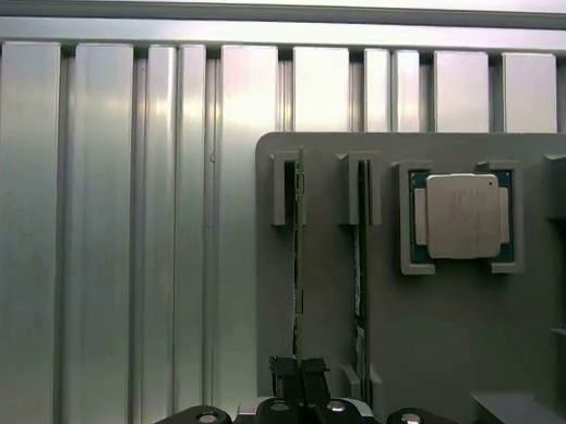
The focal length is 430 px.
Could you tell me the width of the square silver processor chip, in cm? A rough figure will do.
about 4 cm
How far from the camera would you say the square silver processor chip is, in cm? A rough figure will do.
about 22 cm
